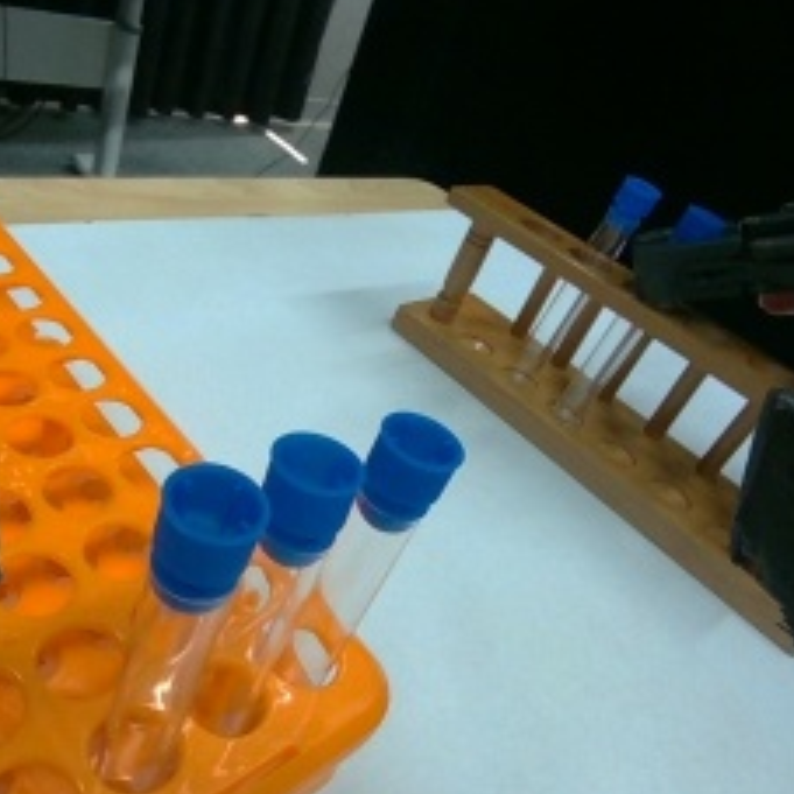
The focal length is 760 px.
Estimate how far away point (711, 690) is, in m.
0.275
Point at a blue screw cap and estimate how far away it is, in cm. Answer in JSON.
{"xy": [313, 480], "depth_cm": 12.5}
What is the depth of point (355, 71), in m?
1.539
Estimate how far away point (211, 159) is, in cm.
225.9
